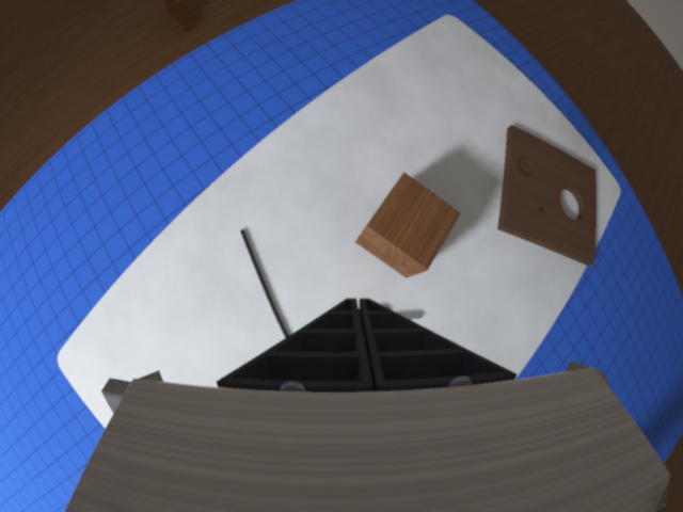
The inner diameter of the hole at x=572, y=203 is 4.4cm.
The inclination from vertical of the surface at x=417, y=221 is 90°.
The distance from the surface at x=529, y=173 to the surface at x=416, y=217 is 19.3cm.
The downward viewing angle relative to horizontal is 79°.
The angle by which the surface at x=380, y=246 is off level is 90°.
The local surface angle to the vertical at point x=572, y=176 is 90°.
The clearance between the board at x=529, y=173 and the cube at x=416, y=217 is 7.5cm.
